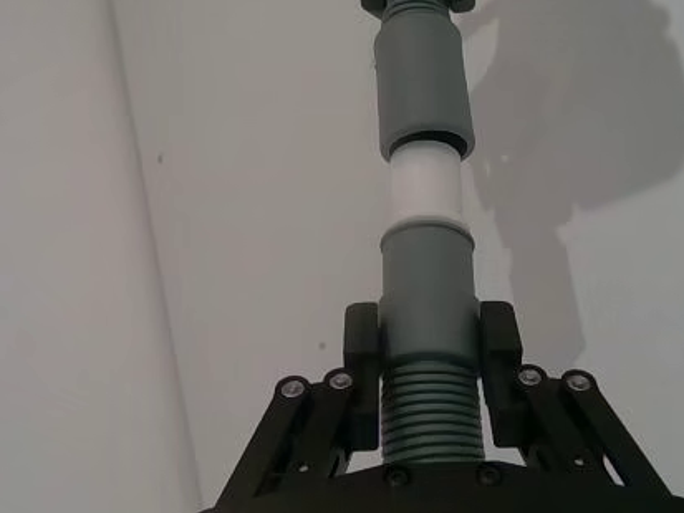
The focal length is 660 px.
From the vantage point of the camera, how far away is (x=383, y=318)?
0.538 feet

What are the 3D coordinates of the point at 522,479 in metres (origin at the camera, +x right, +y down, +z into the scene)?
(0.031, 0.038, 0.111)

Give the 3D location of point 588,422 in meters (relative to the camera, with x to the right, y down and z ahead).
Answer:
(0.053, 0.036, 0.135)

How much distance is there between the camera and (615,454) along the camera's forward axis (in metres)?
0.12

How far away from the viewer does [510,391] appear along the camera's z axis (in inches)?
5.78

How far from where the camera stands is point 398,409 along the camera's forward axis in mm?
153

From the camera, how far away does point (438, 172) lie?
174 millimetres

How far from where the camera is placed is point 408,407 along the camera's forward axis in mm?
152

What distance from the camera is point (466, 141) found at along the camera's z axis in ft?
0.59

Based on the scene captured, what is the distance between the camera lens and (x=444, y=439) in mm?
147

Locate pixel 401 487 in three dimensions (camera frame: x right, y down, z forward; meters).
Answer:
(0.010, 0.040, 0.113)

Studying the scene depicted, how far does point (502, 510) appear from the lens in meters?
0.11
